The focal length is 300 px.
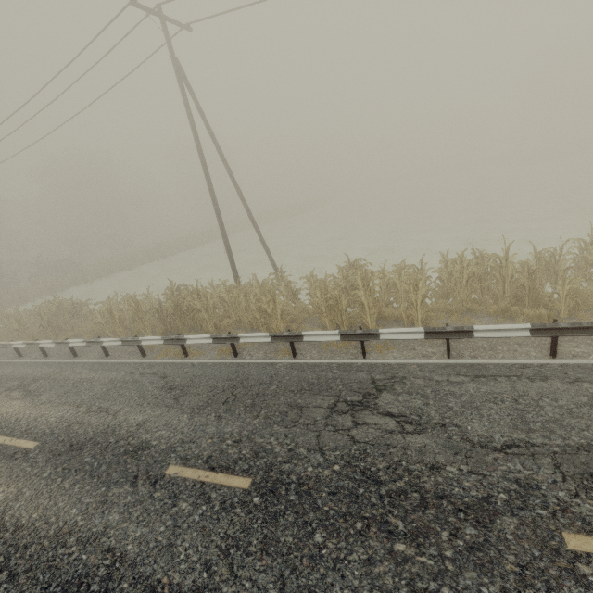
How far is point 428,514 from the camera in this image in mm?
3873

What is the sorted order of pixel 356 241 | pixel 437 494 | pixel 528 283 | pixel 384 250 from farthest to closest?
pixel 356 241
pixel 384 250
pixel 528 283
pixel 437 494

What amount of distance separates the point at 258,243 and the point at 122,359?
79.9 feet

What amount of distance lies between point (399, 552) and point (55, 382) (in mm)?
11503

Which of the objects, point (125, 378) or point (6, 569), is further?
point (125, 378)

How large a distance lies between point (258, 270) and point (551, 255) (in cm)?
1711

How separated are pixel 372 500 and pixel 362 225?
28.3m

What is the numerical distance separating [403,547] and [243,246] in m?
33.3

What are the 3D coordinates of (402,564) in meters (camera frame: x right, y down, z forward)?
(1.24, 3.13, 3.46)

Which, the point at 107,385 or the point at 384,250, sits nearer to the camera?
the point at 107,385

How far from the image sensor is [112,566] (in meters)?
4.16

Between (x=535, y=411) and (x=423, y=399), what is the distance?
172 centimetres

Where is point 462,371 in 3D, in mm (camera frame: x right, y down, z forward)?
(3563, 1598, 6352)

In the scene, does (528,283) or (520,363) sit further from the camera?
(528,283)

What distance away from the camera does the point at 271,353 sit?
9.12 metres

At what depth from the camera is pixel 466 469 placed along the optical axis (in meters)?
4.32

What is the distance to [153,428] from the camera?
6684 mm

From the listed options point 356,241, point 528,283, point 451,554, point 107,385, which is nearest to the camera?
point 451,554
